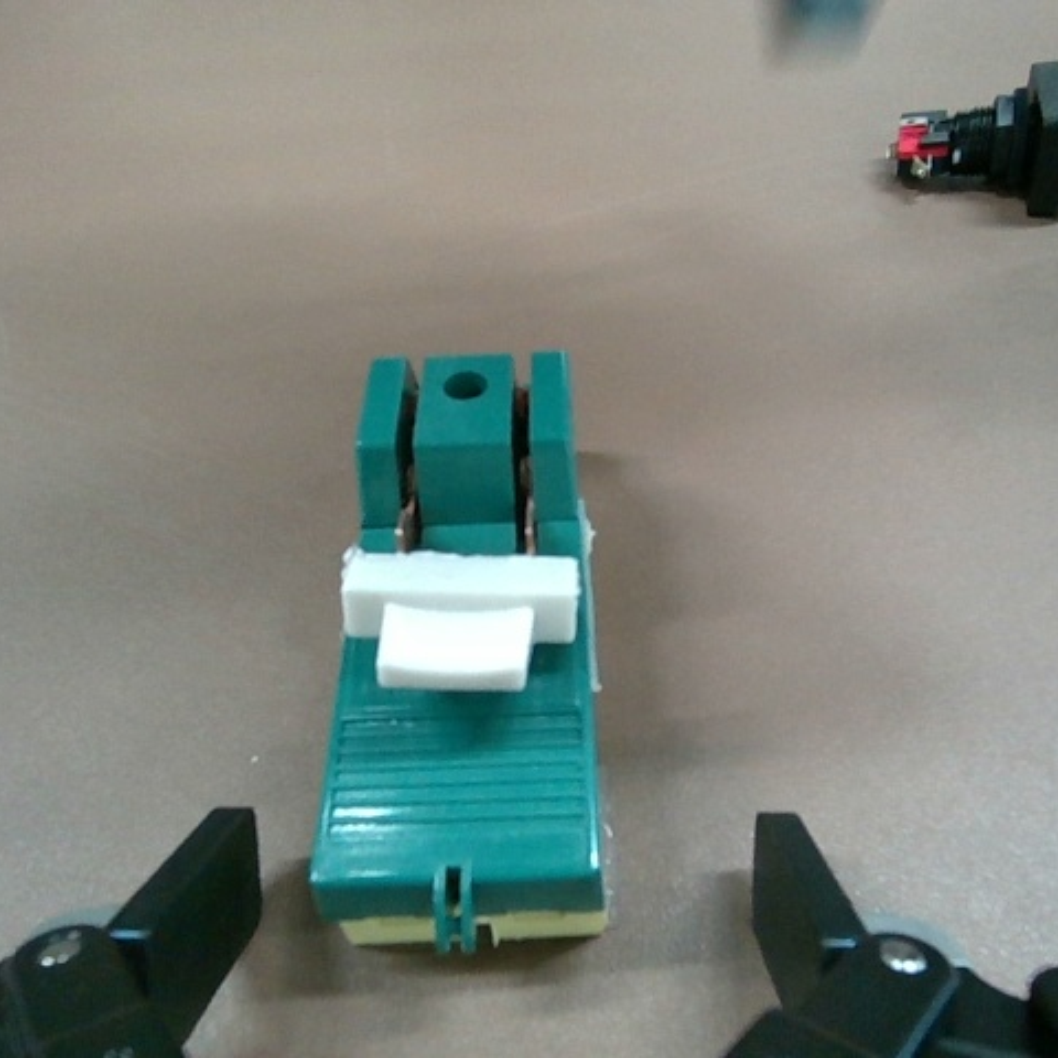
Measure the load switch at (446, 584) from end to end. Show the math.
Physical size ≈ 10.9 cm
Endpoints: (437, 355), (462, 950)
Size in pixels = sqrt((462 - 437)^2 + (950 - 355)^2) = 596 px
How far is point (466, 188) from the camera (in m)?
0.319
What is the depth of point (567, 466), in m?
0.160
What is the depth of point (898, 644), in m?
0.180
